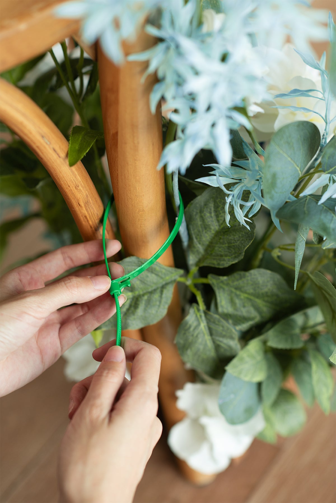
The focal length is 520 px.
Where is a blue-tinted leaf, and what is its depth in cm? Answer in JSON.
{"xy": [300, 248], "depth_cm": 33.3}
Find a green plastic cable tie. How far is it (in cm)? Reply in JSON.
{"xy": [140, 269], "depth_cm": 37.4}
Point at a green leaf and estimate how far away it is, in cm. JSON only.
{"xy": [252, 296], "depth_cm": 42.2}
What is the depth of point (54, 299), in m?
0.382
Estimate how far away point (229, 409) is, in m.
0.473
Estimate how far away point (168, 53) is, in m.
0.262
